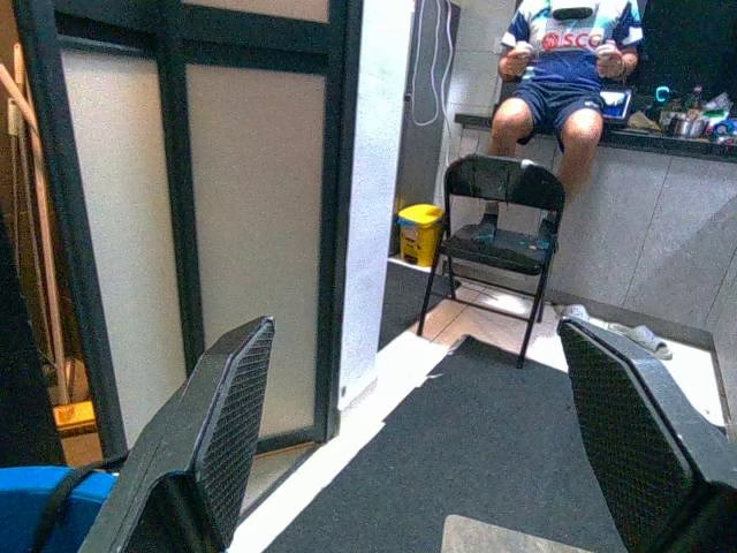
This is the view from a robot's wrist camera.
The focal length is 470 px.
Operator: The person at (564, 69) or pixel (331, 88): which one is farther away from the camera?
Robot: the person at (564, 69)
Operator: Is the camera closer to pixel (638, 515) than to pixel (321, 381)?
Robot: yes
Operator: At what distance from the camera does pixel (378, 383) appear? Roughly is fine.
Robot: 1402 mm
